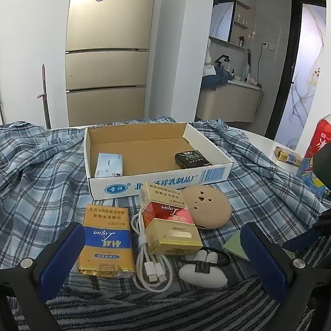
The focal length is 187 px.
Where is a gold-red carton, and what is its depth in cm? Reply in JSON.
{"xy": [168, 222], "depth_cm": 18.9}
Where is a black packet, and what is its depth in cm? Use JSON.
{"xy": [192, 158], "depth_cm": 34.1}
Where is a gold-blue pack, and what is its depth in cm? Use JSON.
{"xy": [105, 244], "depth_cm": 17.4}
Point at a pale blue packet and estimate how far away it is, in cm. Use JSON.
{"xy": [109, 164], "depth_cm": 28.5}
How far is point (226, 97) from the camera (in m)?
1.52
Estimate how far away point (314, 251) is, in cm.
16.3
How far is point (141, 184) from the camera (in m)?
0.26
